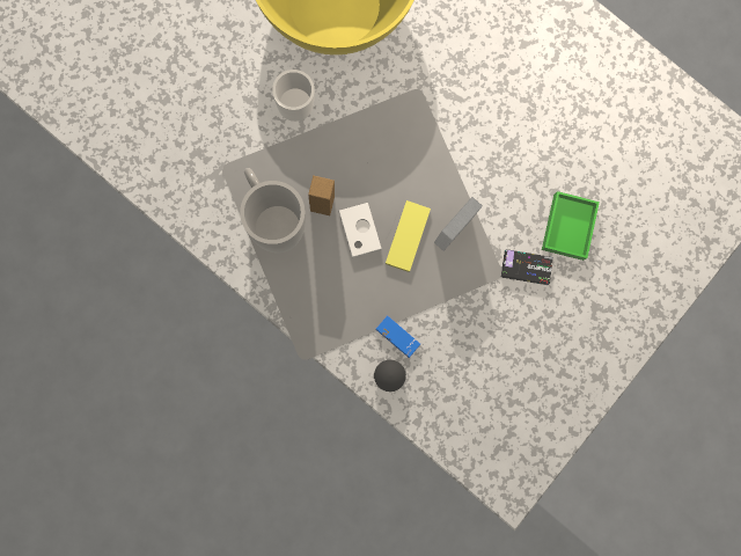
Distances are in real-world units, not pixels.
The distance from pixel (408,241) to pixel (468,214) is 10.0 centimetres.
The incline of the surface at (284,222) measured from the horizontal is 0°.
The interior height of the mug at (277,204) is 9.5 centimetres.
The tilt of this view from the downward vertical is 8°.
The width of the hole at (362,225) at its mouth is 1.8 centimetres.
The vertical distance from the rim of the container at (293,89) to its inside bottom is 5.2 centimetres.
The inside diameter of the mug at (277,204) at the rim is 6.6 centimetres.
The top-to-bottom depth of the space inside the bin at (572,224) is 1.6 centimetres.
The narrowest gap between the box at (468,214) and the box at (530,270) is 5.8 centimetres.
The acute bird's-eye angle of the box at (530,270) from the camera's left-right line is 9°.
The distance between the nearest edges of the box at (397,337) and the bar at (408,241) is 6.2 centimetres.
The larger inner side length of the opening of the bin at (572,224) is 7.0 centimetres.
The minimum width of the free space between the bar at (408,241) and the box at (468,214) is 1.8 centimetres.
